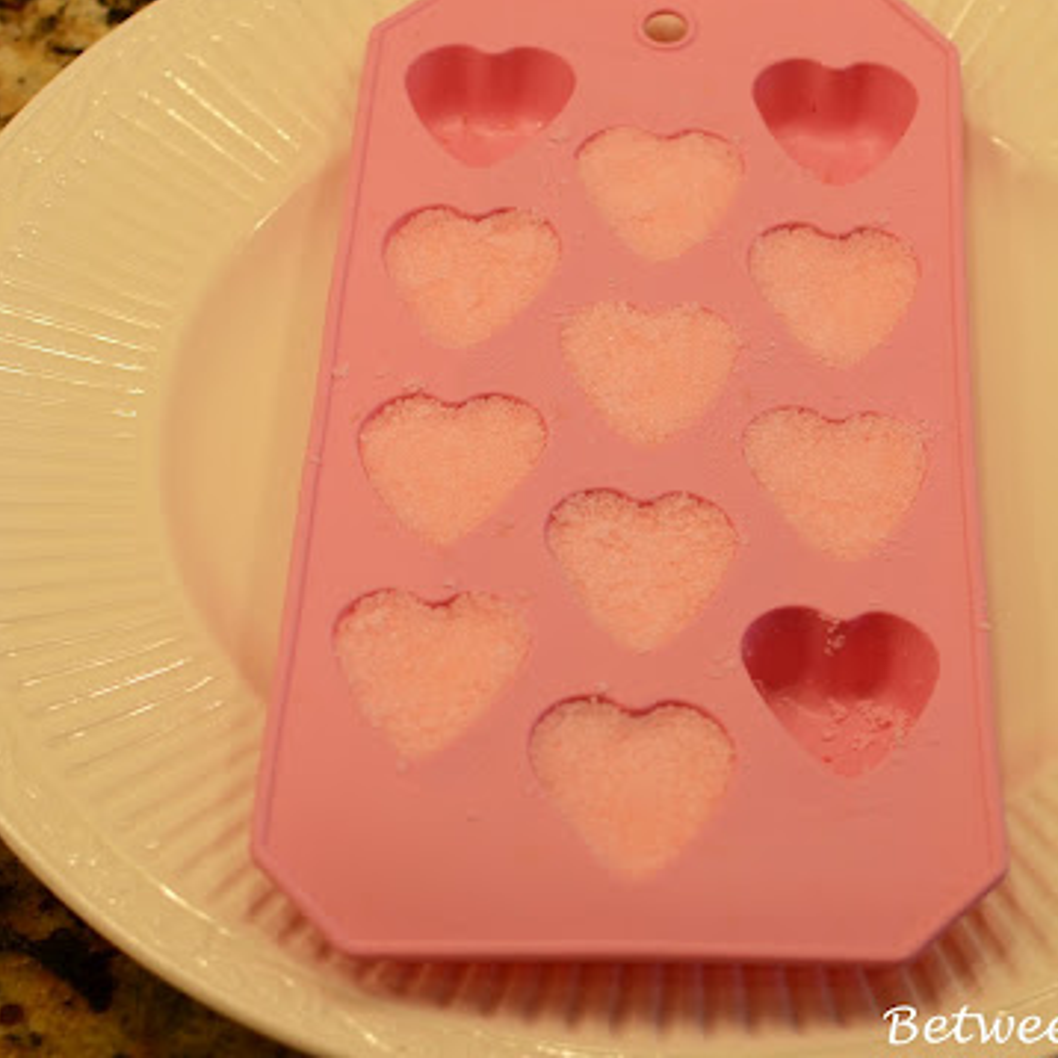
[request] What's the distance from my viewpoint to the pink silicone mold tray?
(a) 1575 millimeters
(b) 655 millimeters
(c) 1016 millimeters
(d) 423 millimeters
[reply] (d) 423 millimeters
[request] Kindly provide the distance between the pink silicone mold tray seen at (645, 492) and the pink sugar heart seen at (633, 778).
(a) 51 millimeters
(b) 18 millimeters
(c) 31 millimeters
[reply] (a) 51 millimeters
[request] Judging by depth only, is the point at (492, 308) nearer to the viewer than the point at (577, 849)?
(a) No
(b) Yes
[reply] (a) No
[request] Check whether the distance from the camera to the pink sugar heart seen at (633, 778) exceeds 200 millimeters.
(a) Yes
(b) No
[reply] (a) Yes
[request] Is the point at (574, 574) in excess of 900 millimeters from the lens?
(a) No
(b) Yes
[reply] (a) No
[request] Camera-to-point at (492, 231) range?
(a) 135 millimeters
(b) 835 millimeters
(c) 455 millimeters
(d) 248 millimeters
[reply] (c) 455 millimeters
